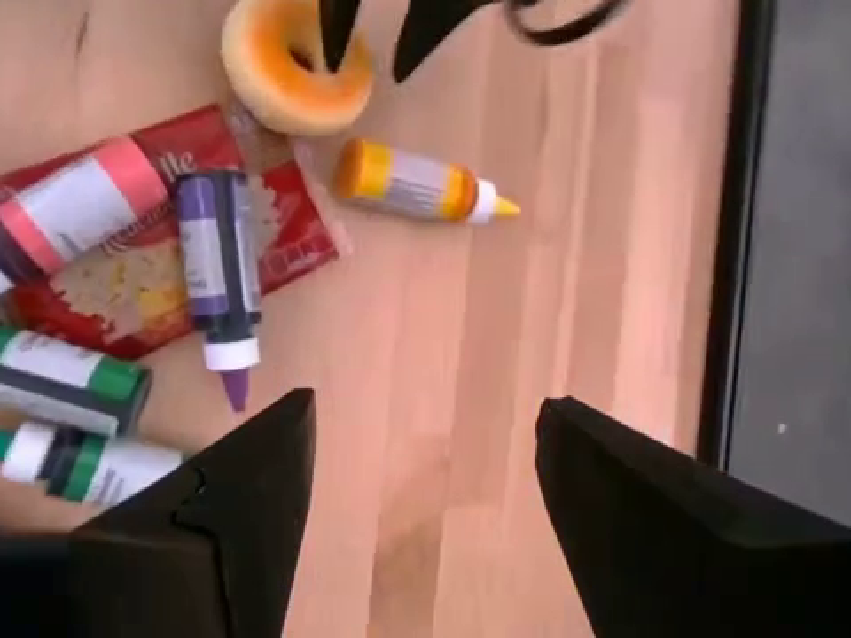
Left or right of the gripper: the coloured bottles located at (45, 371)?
left

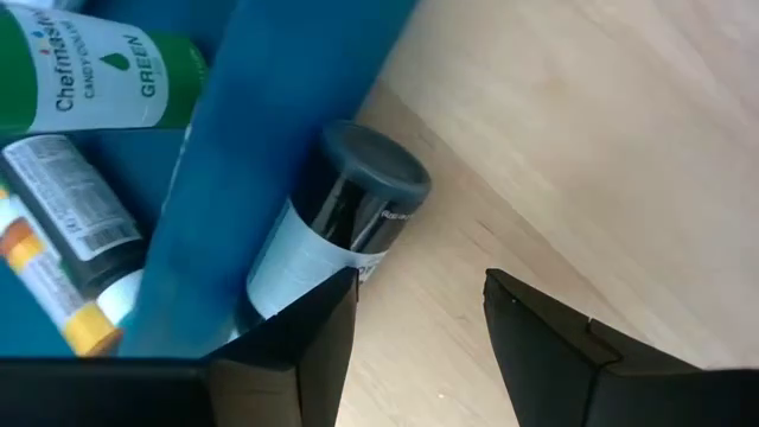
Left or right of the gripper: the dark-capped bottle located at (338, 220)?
left

